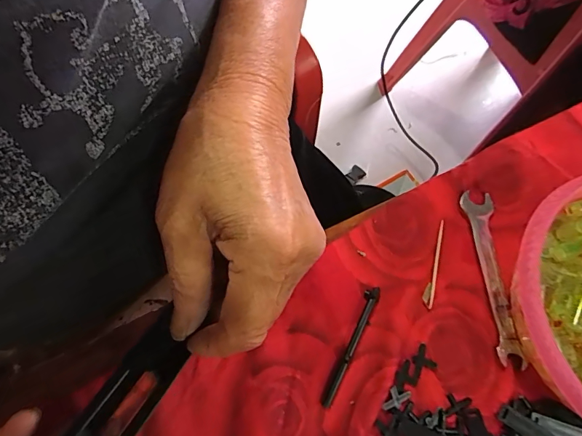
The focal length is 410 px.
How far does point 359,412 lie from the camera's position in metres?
0.25

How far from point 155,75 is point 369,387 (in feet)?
0.70

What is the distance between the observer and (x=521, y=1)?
1.715 feet

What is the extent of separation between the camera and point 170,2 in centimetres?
18.7

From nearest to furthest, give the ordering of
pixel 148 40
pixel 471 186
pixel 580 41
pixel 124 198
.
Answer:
pixel 148 40
pixel 124 198
pixel 471 186
pixel 580 41

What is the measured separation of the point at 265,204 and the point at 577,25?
513 millimetres

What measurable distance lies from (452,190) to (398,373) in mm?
135

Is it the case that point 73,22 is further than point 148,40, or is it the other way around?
point 148,40

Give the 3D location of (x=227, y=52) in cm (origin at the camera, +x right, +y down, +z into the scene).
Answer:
(-3.1, -7.9, 19.3)

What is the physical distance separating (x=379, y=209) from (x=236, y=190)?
0.15m

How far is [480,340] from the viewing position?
273 millimetres

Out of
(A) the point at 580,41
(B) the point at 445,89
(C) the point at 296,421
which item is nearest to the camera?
(C) the point at 296,421

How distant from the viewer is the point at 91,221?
0.682 feet

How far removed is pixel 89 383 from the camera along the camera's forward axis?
241 mm

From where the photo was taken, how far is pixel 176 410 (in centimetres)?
24.2

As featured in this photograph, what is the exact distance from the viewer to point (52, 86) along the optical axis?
15.6 cm

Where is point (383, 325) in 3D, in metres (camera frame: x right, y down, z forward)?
(0.058, 0.068, 0.267)

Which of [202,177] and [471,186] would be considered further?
[471,186]

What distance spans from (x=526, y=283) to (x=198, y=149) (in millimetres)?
194

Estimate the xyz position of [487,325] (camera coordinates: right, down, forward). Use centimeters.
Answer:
(12.6, 7.0, 27.7)

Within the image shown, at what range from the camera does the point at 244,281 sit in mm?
170

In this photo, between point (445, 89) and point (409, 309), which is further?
point (445, 89)

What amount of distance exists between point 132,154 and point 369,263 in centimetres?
16.8
